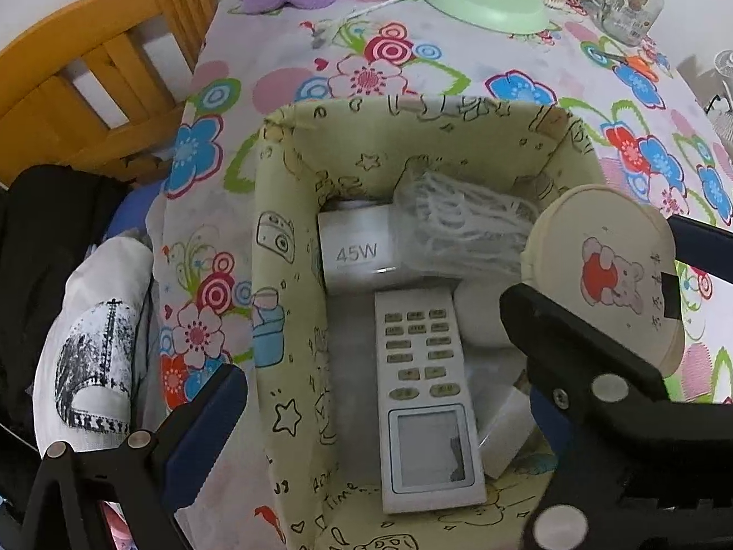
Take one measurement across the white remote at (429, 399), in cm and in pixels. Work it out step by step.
Physical size ≈ 4.3 cm
Endpoints: (378, 403), (470, 397)
Size in pixels = √((470 - 378)² + (403 - 397)²) = 92 px
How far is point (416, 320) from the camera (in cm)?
18.1
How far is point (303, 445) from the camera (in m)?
0.110
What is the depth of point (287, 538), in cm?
8.9
